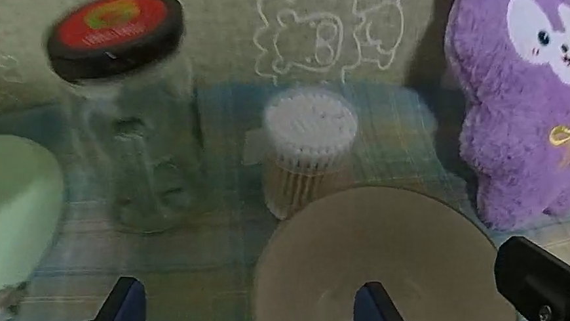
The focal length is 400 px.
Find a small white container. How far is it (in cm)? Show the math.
Pixel: (310, 126)
Edges: (268, 152), (350, 152)
Apparent size = 350 - 268 = 82 px
True size ≈ 4.7 cm
Depth = focal length · true size / apparent size = 400 · 4.7 / 82 = 22.9 cm
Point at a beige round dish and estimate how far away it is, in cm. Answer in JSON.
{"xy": [405, 241], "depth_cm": 19.7}
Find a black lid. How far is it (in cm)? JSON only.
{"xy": [117, 34], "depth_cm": 16.9}
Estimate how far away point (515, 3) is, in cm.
20.9
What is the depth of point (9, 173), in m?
0.277
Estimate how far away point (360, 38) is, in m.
0.316
